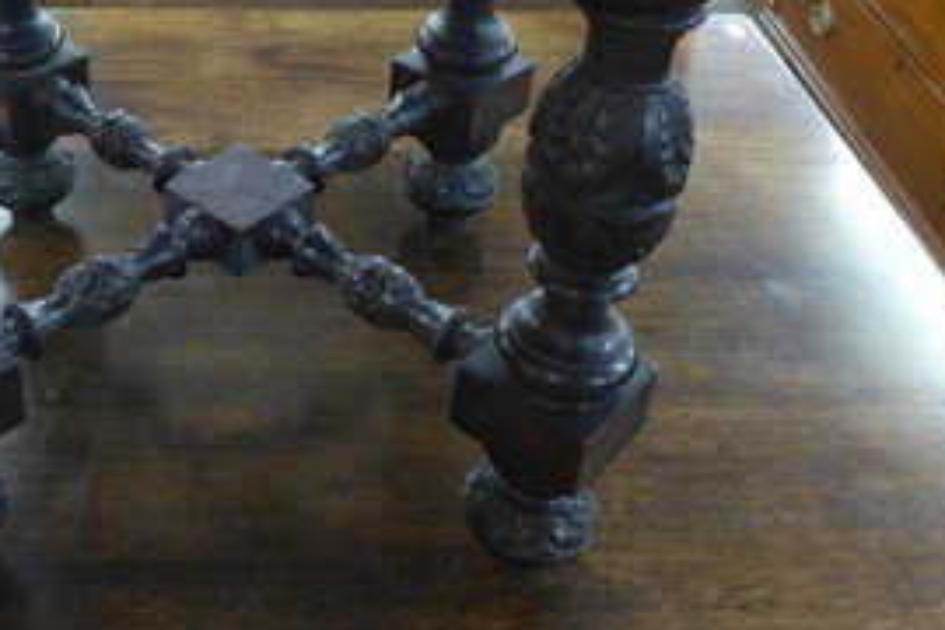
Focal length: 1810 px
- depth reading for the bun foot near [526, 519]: 29.5 inches
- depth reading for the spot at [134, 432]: 32.3 inches
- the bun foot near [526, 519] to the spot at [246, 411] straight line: 5.8 inches
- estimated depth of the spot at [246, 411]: 32.9 inches
